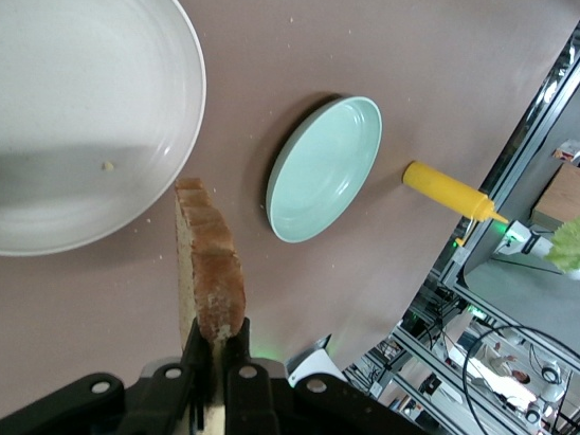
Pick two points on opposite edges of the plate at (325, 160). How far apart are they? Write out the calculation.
Physical size ≈ 20.0 cm
Edge pixels: (277, 234), (368, 98)
Size in pixels = √((368 - 277)² + (234 - 98)²) = 164 px
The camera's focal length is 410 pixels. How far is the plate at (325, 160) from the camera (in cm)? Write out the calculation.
Distance from the camera = focal length · physical size / size in pixels = 410 · 20.0 / 164 = 50.0 cm
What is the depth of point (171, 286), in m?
0.45
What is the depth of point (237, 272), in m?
0.13
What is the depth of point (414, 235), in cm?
106.0
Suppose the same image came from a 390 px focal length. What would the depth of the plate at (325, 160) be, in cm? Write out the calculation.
Distance from the camera = focal length · physical size / size in pixels = 390 · 20.0 / 164 = 47.6 cm
